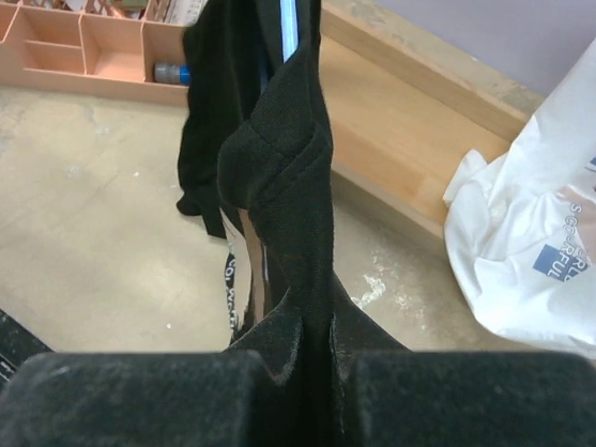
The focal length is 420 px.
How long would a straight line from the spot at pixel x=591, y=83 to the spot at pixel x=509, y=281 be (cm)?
Approx. 26 centimetres
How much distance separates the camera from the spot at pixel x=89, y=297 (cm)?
Approx. 52 centimetres
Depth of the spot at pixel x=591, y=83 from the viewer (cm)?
Approx. 48 centimetres
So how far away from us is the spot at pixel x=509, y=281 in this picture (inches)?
Approx. 18 inches
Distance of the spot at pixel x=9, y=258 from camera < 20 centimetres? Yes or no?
No
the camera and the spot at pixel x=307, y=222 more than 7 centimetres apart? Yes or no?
Yes
